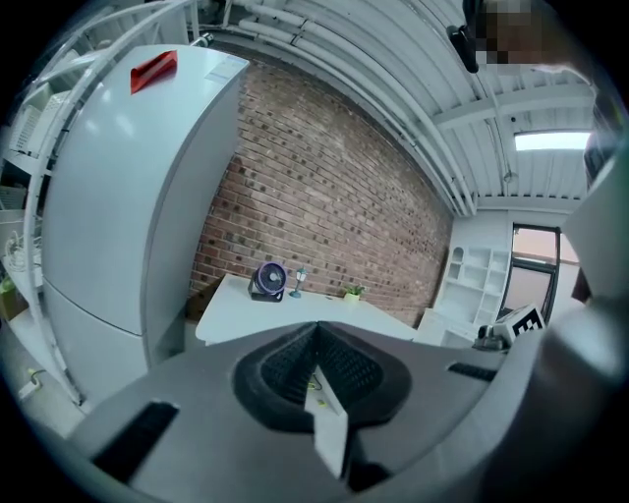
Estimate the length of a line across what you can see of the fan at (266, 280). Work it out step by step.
Physical size ≈ 15.9 cm
Edge pixels: (252, 277), (285, 286)
Apparent size = √((285 − 252)² + (286 − 277)²) = 34 px
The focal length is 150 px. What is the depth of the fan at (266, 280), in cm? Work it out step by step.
Distance from the camera = focal length × physical size ÷ apparent size = 150 × 15.9 ÷ 34 = 70.1 cm
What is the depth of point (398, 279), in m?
1.58
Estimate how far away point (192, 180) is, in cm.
36.7
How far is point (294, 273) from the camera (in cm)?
102.5
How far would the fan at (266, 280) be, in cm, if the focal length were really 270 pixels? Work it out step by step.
Distance from the camera = focal length × physical size ÷ apparent size = 270 × 15.9 ÷ 34 = 126.3 cm
